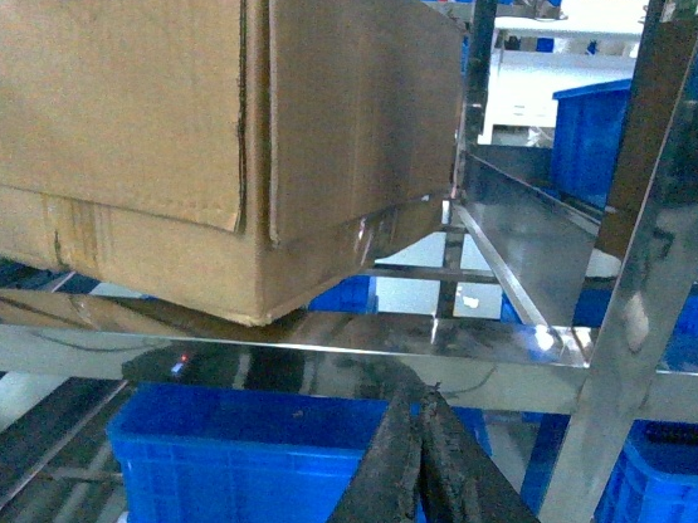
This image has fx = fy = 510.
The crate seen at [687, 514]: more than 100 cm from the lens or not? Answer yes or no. No
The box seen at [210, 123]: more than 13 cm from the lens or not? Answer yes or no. Yes
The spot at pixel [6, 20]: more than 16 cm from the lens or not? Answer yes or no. Yes
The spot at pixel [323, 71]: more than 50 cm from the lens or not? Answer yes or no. No
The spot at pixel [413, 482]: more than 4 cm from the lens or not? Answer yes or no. Yes
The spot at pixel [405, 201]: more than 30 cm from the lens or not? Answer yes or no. Yes
